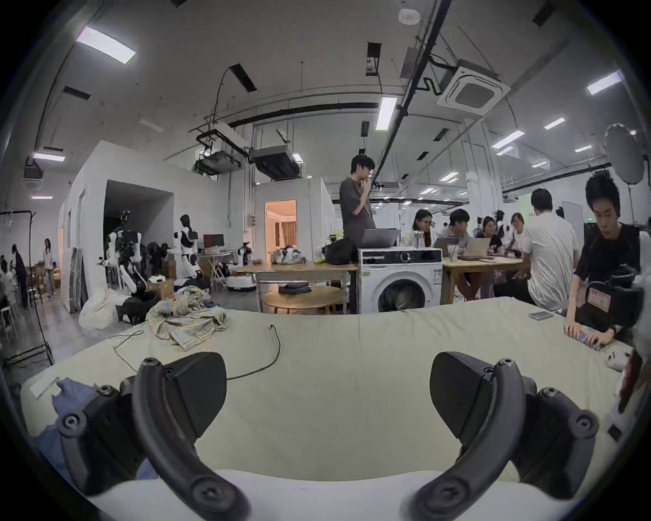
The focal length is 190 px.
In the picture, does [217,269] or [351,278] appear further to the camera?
[217,269]

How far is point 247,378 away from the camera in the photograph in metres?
0.404

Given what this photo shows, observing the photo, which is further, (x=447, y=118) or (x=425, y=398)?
(x=447, y=118)

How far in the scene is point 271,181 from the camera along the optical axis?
6.195 meters

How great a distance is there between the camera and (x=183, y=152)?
4.456 meters

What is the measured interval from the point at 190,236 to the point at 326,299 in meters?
2.919

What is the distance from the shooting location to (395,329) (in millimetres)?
672

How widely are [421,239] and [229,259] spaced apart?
176.03 inches

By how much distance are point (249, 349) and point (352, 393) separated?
358 mm

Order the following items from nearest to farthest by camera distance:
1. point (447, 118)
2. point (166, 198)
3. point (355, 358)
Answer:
1. point (355, 358)
2. point (166, 198)
3. point (447, 118)

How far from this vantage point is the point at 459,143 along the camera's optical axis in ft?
16.229

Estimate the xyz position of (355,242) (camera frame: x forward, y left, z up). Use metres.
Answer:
(1.516, -0.235, 0.148)

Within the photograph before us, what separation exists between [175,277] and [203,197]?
7.984 feet

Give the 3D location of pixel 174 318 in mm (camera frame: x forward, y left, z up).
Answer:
(618, 630, -238)

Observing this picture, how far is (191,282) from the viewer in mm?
2894

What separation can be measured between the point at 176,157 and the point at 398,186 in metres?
8.643

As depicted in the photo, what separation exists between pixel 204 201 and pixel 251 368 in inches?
225.06

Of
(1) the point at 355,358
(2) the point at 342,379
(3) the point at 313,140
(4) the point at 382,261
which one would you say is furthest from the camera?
(3) the point at 313,140

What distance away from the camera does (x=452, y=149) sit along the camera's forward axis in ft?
17.818

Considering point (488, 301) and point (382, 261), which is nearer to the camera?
point (488, 301)

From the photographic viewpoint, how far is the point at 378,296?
126.3cm

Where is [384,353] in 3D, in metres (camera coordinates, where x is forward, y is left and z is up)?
(0.514, -0.174, -0.273)

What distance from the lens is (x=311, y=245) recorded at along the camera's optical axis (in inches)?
243.47
